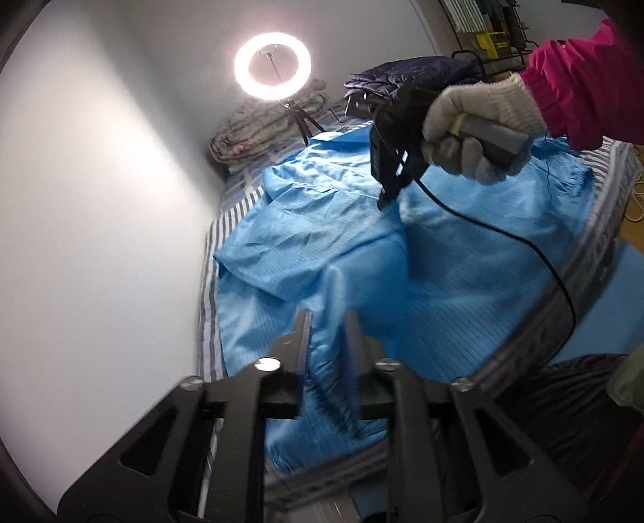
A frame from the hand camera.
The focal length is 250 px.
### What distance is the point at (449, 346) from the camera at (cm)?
About 18.4 cm.

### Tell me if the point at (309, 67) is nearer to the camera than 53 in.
yes

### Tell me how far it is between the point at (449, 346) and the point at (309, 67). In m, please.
Best guess: 0.939 m.

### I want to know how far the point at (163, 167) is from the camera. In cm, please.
Estimated at 66.7 cm.

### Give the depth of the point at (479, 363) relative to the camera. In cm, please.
About 15.9 cm from the camera.

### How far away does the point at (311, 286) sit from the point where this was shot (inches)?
The camera is 12.2 in from the point at (311, 286).

